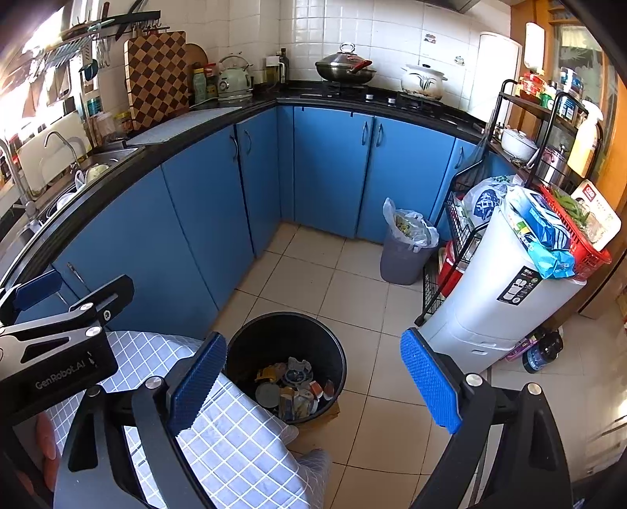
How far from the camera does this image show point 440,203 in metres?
1.046

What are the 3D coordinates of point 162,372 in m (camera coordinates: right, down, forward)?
(-0.238, 0.169, 0.297)

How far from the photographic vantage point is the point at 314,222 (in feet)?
4.631

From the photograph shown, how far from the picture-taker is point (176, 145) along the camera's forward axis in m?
0.522

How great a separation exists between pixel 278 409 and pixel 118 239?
56.6cm

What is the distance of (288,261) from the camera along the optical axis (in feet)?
4.260

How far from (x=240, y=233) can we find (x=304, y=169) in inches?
18.65

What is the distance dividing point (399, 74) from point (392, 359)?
1.579 meters

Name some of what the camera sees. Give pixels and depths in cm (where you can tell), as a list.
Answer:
- blue checked cloth (235, 443): 24.4 cm
- black round bin (286, 333): 51.6 cm
- white tall container (494, 298): 49.3 cm
- dark bottle (543, 352)
- black wire rack (463, 235)

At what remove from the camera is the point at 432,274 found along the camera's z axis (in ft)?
3.616

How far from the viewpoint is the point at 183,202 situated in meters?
0.629

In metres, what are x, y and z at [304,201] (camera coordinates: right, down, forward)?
(-0.052, -0.360, 1.322)

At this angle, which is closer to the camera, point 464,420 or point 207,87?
point 464,420

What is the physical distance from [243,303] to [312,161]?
77.2 cm

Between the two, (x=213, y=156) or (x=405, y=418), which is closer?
(x=213, y=156)

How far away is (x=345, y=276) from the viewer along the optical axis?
4.078 ft

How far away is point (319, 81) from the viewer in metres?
1.224
